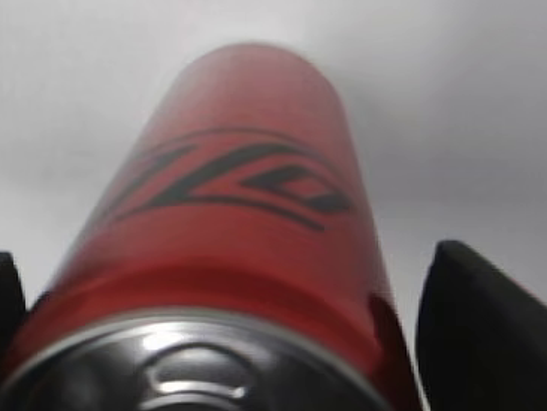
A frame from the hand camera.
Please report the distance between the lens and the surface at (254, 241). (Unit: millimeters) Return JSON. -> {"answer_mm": 96}
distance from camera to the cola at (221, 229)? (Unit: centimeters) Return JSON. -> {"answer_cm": 9.7}
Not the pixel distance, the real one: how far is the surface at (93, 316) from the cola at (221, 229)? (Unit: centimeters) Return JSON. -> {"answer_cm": 2.2}
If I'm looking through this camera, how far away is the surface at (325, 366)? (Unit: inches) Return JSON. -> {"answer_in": 3.3}
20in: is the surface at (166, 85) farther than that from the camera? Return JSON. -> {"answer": false}
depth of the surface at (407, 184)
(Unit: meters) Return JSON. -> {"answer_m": 0.233}
